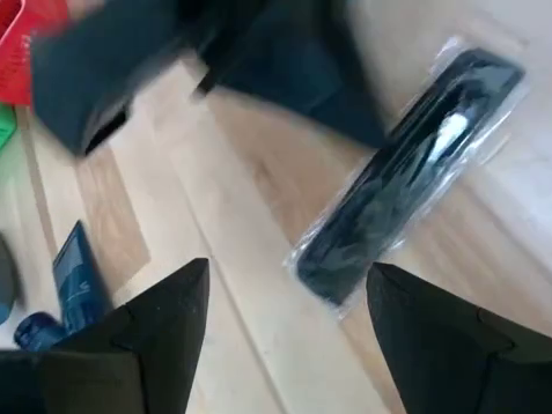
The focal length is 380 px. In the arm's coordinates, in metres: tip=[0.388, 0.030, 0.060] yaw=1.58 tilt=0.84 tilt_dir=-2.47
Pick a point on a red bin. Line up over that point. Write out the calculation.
Red bin: pixel (4, 69)
Spot straight below the gripper: (367, 287)
Gap right in the image ≈ -0.296 m
Gap up in the image ≈ 0.198 m
Image right, in the arm's axes = (cos(yaw), sin(yaw)) = (cos(1.58), sin(1.58)) = (-0.009, 1.000)
Image up, in the arm's axes = (-sin(yaw), cos(yaw)) = (-1.000, -0.009)
Move = gap right × image right + gap up × image up = -0.296 × (-0.009, 1.000) + 0.198 × (-1.000, -0.009) = (-0.195, -0.298) m
Goal = tip + move = (0.388, 0.030) + (-0.195, -0.298) = (0.193, -0.268) m
Length of the move = √((-0.195)² + (-0.298)²) = 0.356 m
Lined up before the move (within 0.02 m)? 0.356 ≥ 0.02, so no
